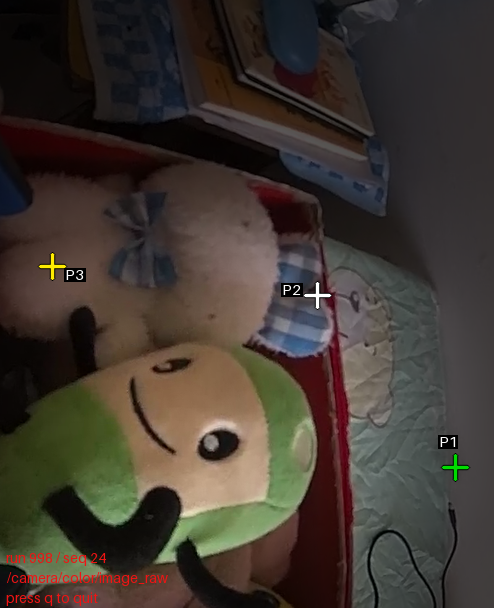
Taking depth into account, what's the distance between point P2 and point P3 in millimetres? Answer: 133
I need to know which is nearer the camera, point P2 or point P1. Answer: point P2
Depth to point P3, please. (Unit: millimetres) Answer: 183
